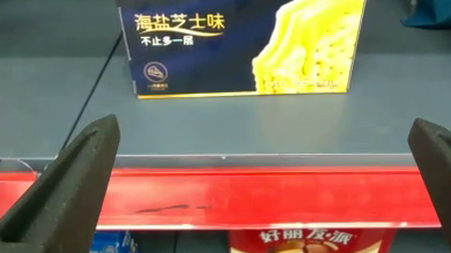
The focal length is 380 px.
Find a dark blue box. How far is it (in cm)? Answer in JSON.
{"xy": [242, 20], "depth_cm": 27.6}
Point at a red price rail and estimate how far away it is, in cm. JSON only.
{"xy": [242, 199], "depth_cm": 24.8}
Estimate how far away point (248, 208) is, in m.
0.251
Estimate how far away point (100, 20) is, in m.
0.411
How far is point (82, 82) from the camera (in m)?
0.313
